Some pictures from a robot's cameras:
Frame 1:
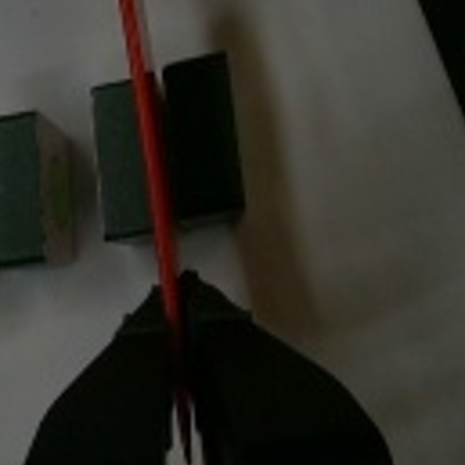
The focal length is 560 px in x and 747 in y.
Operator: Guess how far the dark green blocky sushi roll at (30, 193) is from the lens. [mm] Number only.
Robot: 157
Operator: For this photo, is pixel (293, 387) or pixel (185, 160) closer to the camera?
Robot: pixel (293, 387)
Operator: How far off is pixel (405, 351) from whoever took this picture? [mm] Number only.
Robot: 183
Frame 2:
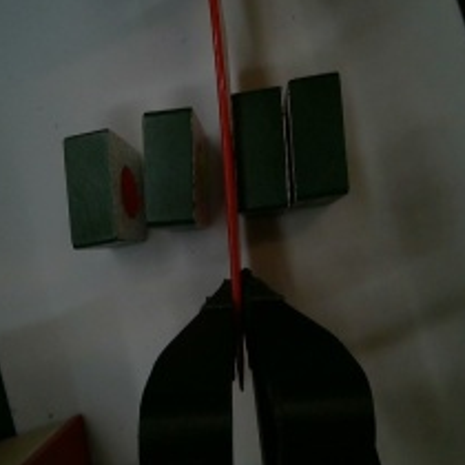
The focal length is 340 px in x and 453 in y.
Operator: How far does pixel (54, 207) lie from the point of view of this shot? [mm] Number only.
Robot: 173
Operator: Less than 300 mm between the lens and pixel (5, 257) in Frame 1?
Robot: Yes
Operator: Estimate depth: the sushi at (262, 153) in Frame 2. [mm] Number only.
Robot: 130
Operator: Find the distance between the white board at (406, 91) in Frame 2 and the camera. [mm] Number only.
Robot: 153
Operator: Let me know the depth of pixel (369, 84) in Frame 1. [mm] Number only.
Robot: 188
